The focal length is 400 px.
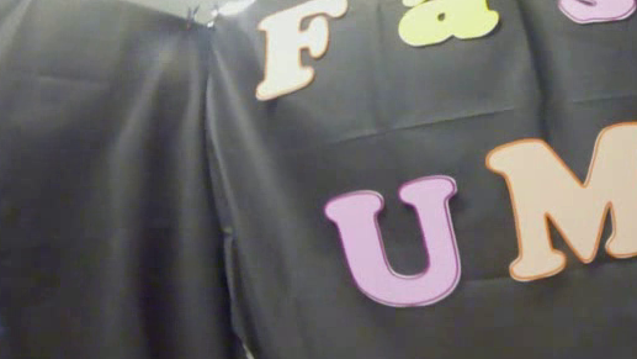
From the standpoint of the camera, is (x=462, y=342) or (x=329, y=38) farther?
(x=329, y=38)

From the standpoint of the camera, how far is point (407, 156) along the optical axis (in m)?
0.872

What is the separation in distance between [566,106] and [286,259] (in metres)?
0.759

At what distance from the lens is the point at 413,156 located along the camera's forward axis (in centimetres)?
86.6

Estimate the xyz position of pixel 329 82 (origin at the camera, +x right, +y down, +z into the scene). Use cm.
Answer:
(1.3, -28.0, 100.4)

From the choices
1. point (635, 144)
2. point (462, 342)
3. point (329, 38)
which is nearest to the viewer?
point (635, 144)

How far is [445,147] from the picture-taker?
831 millimetres

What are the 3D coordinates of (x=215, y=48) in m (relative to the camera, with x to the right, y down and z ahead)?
(-0.369, -0.488, 1.239)

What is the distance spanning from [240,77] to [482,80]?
2.223ft

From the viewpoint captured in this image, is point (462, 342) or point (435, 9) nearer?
point (462, 342)

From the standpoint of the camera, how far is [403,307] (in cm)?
83.5

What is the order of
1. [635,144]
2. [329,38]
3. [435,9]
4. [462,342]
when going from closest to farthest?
[635,144] → [462,342] → [435,9] → [329,38]

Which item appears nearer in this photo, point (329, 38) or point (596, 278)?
point (596, 278)

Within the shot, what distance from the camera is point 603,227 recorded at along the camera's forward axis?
0.649m

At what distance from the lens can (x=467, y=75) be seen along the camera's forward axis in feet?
2.720

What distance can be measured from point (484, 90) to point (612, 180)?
35.1cm

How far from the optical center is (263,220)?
1039mm

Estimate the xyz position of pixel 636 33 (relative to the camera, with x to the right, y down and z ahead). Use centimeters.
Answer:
(64.8, -42.9, 65.2)

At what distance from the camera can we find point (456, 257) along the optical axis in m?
0.789

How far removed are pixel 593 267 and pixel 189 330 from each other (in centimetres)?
96.9

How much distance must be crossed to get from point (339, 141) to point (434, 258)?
38.4 centimetres

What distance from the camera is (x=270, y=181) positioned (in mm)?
1035

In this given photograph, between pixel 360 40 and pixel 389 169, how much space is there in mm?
399
